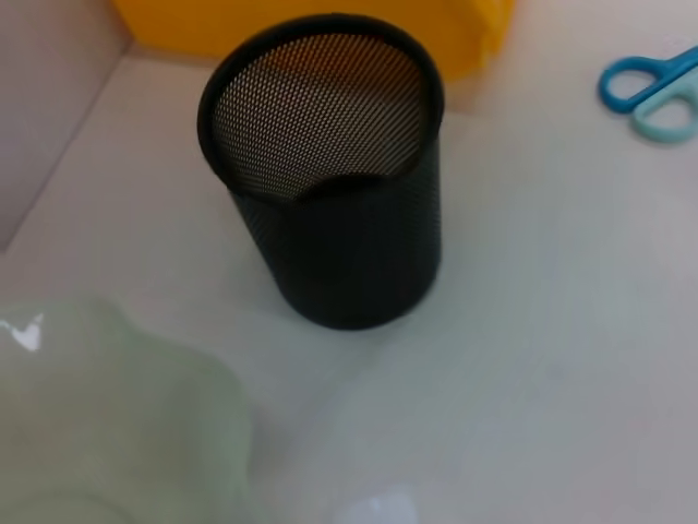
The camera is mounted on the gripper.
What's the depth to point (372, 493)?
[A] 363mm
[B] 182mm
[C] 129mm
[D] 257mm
[D]

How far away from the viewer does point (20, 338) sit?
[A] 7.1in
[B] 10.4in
[B]

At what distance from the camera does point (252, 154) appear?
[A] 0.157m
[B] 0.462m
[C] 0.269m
[C]

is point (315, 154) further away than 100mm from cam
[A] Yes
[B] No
[A]

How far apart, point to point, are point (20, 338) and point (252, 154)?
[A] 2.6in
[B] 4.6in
[B]

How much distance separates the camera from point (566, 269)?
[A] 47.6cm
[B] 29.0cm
[B]

